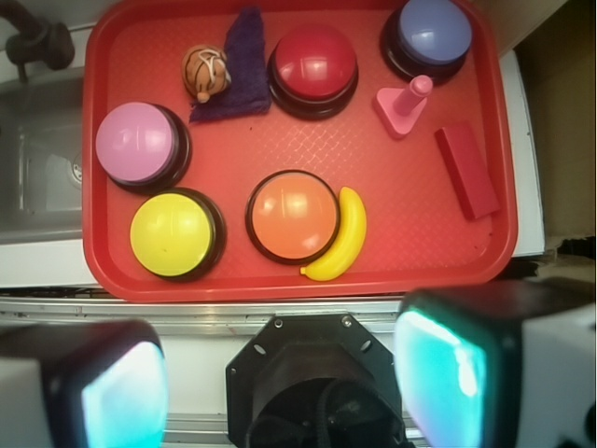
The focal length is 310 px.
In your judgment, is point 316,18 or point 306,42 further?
point 316,18

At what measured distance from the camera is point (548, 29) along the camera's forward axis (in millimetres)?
263

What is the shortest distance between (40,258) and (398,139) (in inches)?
14.89

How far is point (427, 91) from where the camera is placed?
0.240 m

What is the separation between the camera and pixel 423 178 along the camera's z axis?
11.54 inches

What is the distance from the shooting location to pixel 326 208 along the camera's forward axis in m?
0.260

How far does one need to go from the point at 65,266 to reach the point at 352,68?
0.333 m

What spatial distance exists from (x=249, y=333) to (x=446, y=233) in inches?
8.25

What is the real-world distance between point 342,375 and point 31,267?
0.318 meters

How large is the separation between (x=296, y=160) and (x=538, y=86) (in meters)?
0.264

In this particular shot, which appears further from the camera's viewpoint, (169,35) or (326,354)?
(169,35)

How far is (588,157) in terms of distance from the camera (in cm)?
24.6

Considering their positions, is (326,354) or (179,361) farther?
(179,361)

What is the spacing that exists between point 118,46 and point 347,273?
326mm

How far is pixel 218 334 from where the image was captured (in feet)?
0.939

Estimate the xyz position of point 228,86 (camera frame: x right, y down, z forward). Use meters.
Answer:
(-0.051, -0.131, 0.279)

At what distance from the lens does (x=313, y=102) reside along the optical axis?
272 millimetres

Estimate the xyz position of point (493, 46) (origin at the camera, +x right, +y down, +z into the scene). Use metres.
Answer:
(0.213, -0.184, 0.287)

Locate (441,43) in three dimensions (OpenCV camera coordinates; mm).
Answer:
(145, -170, 267)

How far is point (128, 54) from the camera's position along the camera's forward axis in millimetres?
300

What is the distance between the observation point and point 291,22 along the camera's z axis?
0.302 metres
